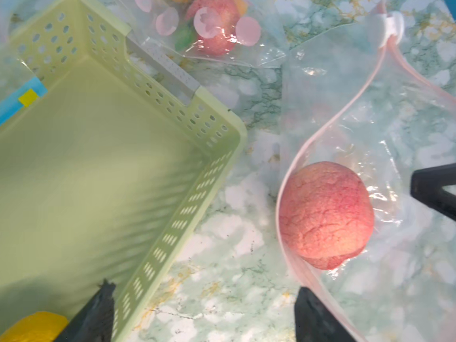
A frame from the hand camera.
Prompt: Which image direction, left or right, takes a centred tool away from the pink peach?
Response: left

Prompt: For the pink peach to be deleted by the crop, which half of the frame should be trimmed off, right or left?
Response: right

